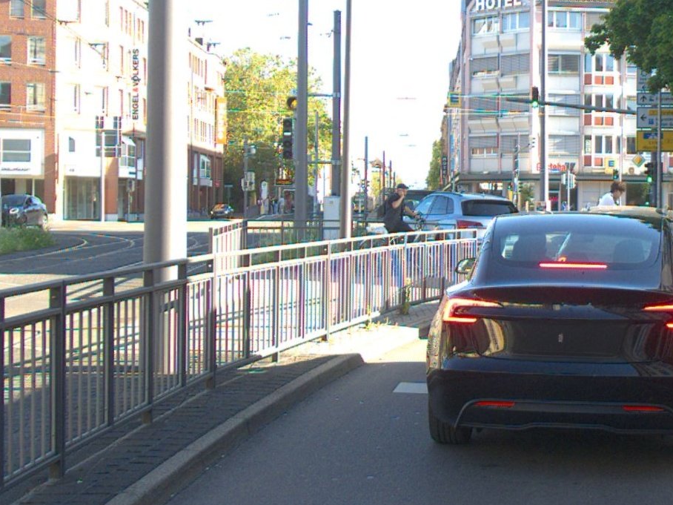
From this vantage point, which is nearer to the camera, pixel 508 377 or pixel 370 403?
pixel 508 377

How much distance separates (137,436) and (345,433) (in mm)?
1342

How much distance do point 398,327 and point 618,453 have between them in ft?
20.2

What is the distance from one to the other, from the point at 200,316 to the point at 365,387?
1756 mm

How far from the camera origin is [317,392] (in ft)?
31.3

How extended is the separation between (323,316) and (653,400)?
526 cm

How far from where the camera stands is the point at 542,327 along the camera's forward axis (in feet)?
22.2

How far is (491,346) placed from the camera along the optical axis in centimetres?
695

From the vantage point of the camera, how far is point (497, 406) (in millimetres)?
6889

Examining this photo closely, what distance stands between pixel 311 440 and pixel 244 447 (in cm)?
48

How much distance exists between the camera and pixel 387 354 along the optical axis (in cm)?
1174

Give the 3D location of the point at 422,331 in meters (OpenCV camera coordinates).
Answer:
(0.95, 0.83, 13.24)

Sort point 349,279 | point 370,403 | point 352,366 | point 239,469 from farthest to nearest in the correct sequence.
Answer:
point 349,279, point 352,366, point 370,403, point 239,469

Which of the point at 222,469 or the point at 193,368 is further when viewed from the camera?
the point at 193,368

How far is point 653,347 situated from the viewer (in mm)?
6660

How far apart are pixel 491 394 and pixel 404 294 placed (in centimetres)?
751

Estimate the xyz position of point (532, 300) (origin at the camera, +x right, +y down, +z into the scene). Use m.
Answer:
(1.14, 0.27, 6.91)

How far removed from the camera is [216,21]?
3009 centimetres

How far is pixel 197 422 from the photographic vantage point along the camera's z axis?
25.5 feet

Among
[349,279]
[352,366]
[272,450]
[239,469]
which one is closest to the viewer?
[239,469]

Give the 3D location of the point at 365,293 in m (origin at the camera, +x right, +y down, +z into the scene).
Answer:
(0.32, 0.42, 12.94)

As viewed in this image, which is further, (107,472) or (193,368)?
(193,368)

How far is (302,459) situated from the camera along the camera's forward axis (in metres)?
7.36
